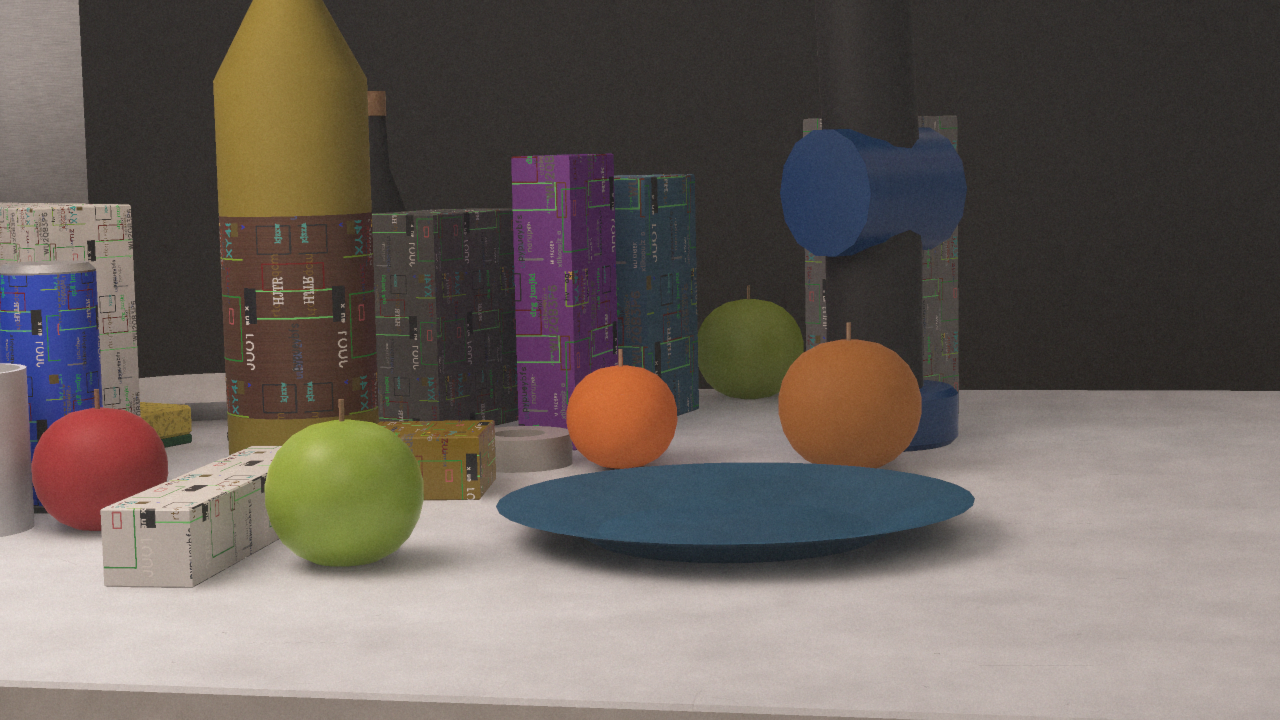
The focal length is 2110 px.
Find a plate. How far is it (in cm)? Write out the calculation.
Position in the image: (735, 509)
Opposite edges: (499, 512), (963, 512)
Span in pixels = 963 - 499 = 464 px
Actual span ≈ 22.0 cm
Distance = focal length · actual span / span in pixels = 2110 · 22.0 / 464 = 100.0 cm
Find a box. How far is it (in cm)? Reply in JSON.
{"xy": [189, 524], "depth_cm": 93.5}
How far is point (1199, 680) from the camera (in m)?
0.746
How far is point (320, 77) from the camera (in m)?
1.187
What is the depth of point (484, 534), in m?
1.052
